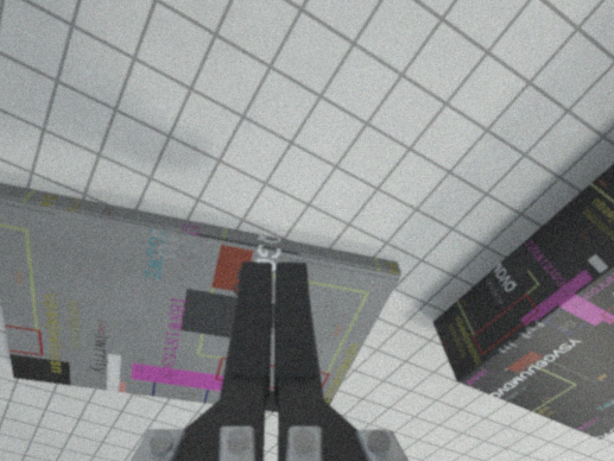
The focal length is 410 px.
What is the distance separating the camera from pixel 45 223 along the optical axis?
173mm

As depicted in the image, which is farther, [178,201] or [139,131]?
[178,201]

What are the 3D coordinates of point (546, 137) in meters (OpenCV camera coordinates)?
(0.098, -0.039, 0.174)

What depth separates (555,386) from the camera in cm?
21.1

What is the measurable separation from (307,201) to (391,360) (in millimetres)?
126

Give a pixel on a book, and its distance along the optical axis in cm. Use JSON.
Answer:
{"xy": [156, 295], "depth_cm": 20.1}

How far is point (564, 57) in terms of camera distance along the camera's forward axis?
15.5 centimetres

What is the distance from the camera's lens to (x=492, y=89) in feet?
0.53

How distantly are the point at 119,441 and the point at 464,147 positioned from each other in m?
0.30

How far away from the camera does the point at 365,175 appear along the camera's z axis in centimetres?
17.9

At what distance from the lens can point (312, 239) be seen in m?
0.20

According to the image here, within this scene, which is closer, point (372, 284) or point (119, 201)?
point (119, 201)

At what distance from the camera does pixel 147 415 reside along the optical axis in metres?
0.28

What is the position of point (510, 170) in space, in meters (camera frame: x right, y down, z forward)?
(0.087, -0.026, 0.182)

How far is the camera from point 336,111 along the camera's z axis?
0.530ft

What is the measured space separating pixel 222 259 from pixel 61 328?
99 millimetres

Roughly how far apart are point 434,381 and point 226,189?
0.610 ft
